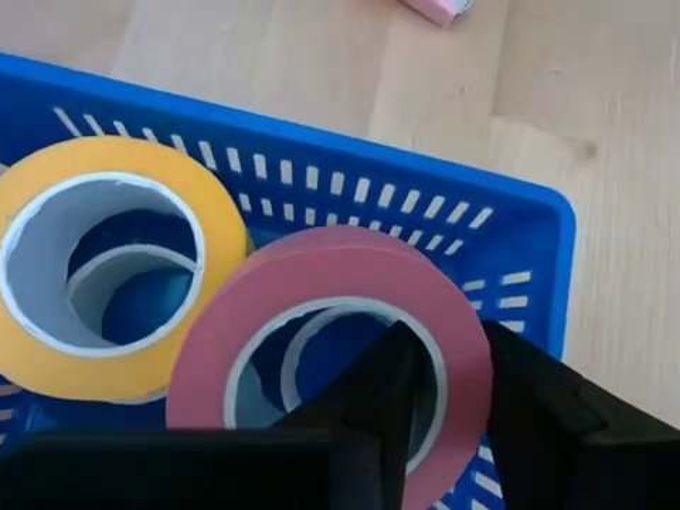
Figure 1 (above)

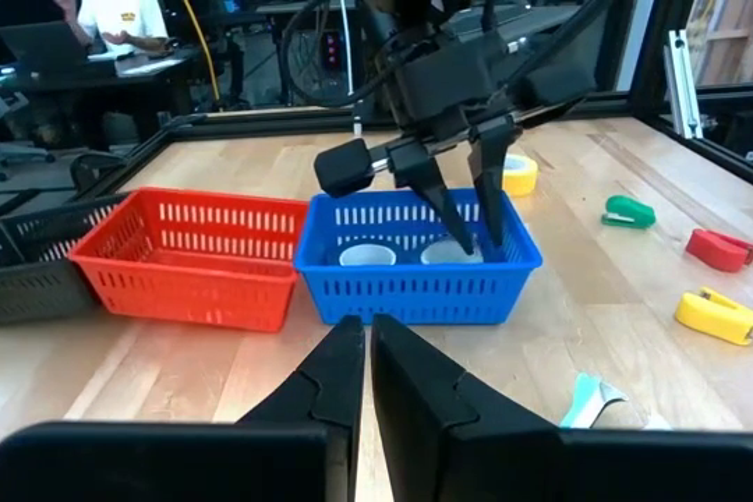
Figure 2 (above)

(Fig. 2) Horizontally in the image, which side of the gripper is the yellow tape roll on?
Right
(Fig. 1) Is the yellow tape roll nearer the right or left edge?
Left
